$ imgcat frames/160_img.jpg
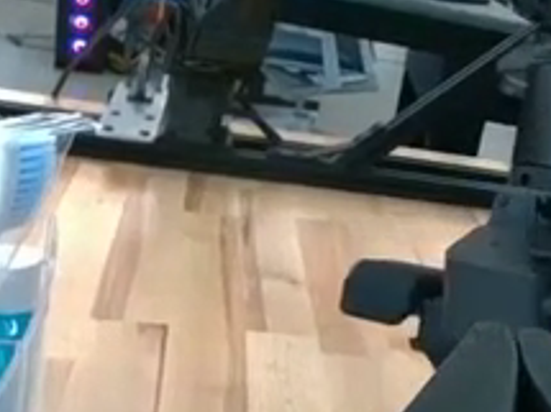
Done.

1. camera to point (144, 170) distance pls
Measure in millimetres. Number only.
622
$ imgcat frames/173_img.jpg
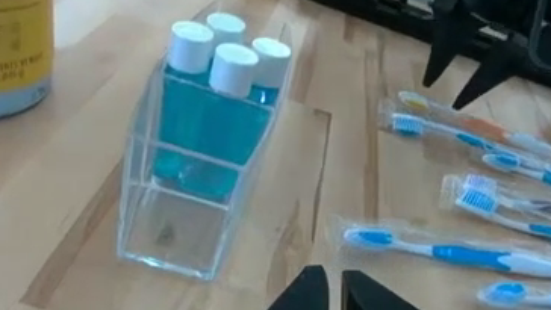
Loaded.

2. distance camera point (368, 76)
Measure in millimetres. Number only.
542
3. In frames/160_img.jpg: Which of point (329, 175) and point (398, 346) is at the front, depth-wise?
point (398, 346)
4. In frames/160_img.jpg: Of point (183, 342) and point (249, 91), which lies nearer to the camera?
point (183, 342)
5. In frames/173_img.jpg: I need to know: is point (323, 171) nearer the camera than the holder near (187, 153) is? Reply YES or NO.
NO
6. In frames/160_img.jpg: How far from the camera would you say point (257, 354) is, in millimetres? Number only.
420
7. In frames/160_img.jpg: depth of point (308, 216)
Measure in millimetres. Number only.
585
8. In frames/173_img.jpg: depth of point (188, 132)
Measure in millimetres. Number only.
280
